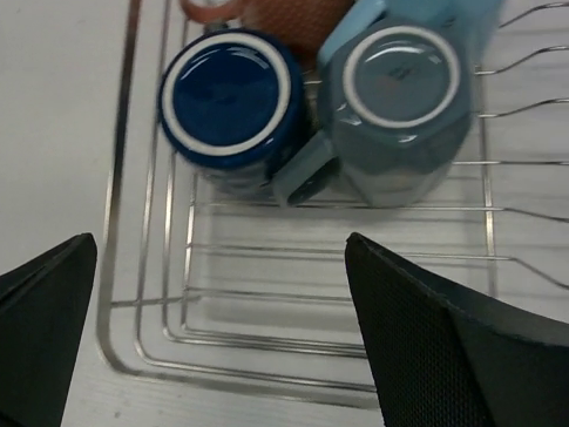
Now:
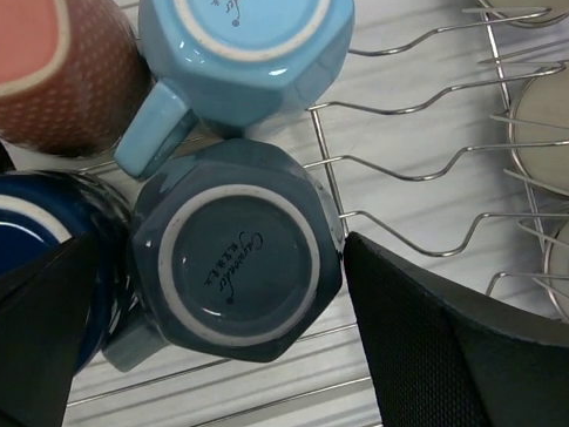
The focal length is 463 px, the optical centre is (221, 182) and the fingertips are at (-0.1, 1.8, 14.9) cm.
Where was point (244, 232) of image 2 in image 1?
[408, 63]
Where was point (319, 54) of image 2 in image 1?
out of view
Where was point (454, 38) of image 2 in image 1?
out of view
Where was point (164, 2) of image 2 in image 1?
out of view
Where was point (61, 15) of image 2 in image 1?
out of view
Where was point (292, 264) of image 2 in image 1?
[435, 86]
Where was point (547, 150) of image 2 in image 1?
out of view
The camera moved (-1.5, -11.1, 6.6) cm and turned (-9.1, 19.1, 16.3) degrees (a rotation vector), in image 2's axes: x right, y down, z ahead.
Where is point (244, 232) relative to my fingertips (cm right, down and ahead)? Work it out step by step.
Same point in image 1: (408, 63)
Lens distortion: small
Without the rotation = (408, 63) rotated by (9.1, -19.1, -16.3) degrees = (202, -36)
Parallax in y = -36 - 232 = -268 px
Pixels from centre = -36 - 182 = -218 px
Depth = (focal length * move down - pixels from centre * move ahead) / parallax = (463 * (-11.1) - (-218) * 6.6) / (-268) = (-5139.3 - (-1438.8)) / (-268) = -3700.5 / (-268) = 13.8 cm
Right of the camera = (x - centre x) * depth / focal length = (244 - 221) * 13.8 / 463 = 0.7 cm
Down from the camera = (y - centre y) * depth / focal length = (232 - 182) * 13.8 / 463 = 1.5 cm
Offset = (right, down, depth) - fingertips = (0.7, 1.5, 13.8) - (-0.1, 1.8, 14.9) = (0.8, -0.3, -1.1) cm
Between the fingers? maybe
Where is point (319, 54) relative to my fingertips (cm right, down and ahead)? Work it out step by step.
Same point in image 1: out of view, so can't triangulate
Estimated depth ≈ 13.9 cm
Right of the camera = (x - centre x) * depth / focal length = (319 - 221) * 13.9 / 463 = 2.9 cm
Down from the camera = (y - centre y) * depth / focal length = (54 - 182) * 13.9 / 463 = -3.8 cm
Offset = (right, down, depth) - fingertips = (2.9, -3.8, 13.9) - (-0.1, 1.8, 14.9) = (3.0, -5.6, -1.0) cm
Between the fingers? no
